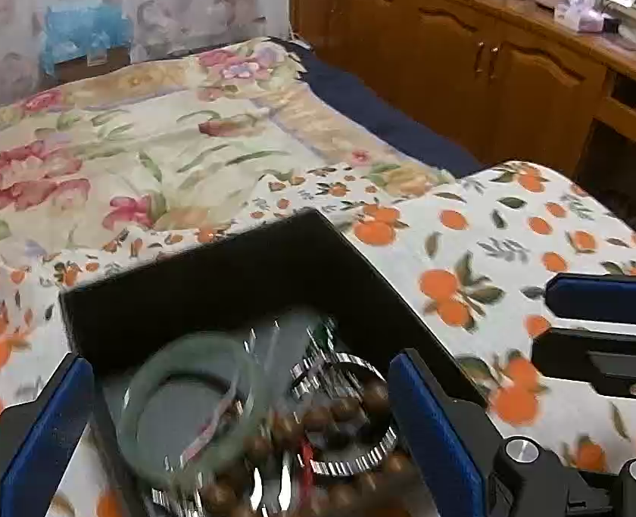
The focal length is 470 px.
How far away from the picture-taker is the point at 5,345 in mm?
208

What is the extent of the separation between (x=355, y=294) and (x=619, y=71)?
1182 mm

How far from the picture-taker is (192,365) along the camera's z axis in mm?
203

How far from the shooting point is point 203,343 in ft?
0.66

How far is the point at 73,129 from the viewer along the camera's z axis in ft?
3.10

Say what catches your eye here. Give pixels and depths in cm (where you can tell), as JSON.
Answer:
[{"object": "black box", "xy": [213, 275], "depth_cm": 21.1}, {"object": "green jade bangle", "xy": [194, 407]}, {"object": "floral bed quilt", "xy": [92, 169], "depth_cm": 82.8}]

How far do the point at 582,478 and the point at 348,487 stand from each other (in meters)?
0.12

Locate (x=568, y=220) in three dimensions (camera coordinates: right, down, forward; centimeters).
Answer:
(20.6, -2.8, 34.0)

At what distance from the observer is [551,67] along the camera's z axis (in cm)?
112.2

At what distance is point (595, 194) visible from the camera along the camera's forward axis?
4.454 ft

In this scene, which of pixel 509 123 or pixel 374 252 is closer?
pixel 374 252

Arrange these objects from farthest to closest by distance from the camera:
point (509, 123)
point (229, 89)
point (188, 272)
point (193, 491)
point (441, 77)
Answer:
point (441, 77) → point (509, 123) → point (229, 89) → point (188, 272) → point (193, 491)

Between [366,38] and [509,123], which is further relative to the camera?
[366,38]

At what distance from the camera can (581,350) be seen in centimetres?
13.0

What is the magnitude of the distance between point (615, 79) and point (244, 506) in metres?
1.30

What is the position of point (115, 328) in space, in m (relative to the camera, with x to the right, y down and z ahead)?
(-0.090, 0.033, 0.194)

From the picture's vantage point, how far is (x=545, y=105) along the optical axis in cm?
119.2

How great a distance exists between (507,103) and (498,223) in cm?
116.5
